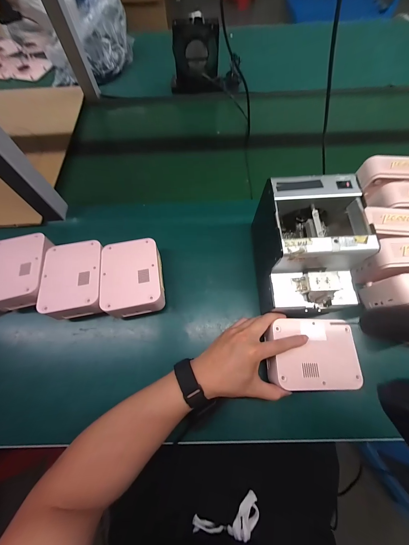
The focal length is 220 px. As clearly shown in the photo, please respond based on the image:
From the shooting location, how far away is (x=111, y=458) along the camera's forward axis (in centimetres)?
26.2

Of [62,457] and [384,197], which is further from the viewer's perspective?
[384,197]

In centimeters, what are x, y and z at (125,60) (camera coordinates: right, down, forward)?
(-25.8, -69.1, 70.6)

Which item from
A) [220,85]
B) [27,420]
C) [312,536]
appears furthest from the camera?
[220,85]

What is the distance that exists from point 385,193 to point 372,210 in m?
0.054

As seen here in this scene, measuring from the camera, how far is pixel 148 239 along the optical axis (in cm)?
40.0

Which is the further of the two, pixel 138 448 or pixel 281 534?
pixel 281 534

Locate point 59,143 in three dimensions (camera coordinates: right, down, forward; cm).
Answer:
(-44.6, -39.7, 66.4)

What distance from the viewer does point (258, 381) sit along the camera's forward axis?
0.298m

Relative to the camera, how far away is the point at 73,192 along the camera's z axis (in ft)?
1.576

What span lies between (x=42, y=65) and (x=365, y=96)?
1.038 m

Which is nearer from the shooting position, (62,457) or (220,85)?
(62,457)

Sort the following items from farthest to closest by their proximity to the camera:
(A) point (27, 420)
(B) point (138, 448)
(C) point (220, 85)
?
(C) point (220, 85)
(A) point (27, 420)
(B) point (138, 448)

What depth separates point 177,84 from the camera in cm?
63.7

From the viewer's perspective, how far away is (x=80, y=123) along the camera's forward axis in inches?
24.19

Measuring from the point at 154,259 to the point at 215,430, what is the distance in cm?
29.1

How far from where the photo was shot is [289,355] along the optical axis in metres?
0.315

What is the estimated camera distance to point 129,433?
0.271 metres

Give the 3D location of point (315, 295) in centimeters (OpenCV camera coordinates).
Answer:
(16.0, 3.3, 31.1)

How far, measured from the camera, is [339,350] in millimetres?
323

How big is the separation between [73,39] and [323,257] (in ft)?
2.527

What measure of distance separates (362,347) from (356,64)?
2.846 ft

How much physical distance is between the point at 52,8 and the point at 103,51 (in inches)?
7.96
